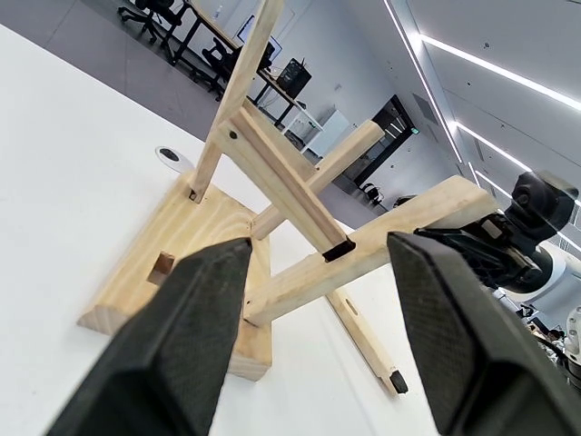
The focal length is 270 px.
Operator: From where this photo was taken, how far away is the spot at pixel [544, 266] in mm? Just the number.
Robot: 266
Operator: From where this photo was taken, how far away is the spot at pixel [110, 283] in mm? Just the number.
Robot: 186
Operator: From where this photo was taken, how far away is the spot at pixel [519, 191] in mm? Just the number.
Robot: 250
